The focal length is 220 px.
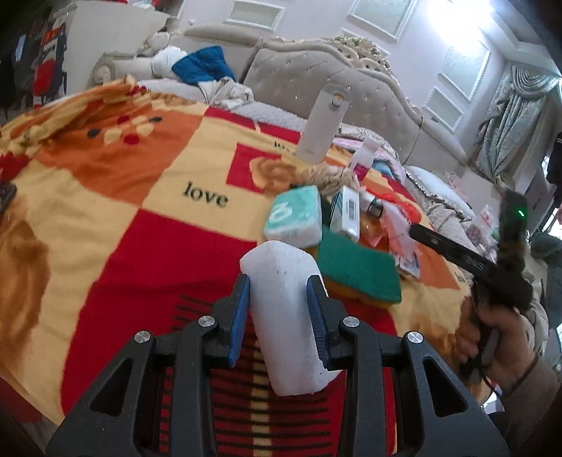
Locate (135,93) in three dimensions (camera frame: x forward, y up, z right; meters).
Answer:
(0.383, 0.350, -0.366)

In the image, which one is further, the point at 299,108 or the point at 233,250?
the point at 299,108

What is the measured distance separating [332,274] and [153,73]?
1.91 m

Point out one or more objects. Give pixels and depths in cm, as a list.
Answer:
- white foam block (286, 316): 10.6 cm
- teal soap pack (295, 218): 20.4 cm
- green sponge (358, 270): 19.3 cm

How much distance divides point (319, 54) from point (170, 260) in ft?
5.75

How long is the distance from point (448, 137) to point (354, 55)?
3.861 feet

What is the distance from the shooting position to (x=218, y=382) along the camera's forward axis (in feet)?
0.35

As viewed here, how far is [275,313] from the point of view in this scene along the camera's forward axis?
0.11 metres

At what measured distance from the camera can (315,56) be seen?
1.22m

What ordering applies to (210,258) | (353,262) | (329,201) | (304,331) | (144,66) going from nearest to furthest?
(304,331)
(210,258)
(353,262)
(329,201)
(144,66)

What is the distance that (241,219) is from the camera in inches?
9.08

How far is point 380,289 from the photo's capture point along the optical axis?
18.8cm

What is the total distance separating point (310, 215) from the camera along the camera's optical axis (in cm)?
19.9

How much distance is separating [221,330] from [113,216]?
0.565 ft

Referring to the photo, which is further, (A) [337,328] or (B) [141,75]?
(B) [141,75]

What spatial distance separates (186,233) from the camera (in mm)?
187

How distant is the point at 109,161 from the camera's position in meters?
0.20

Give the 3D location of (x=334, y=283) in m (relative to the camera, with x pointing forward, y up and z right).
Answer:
(0.182, -0.047, 0.049)
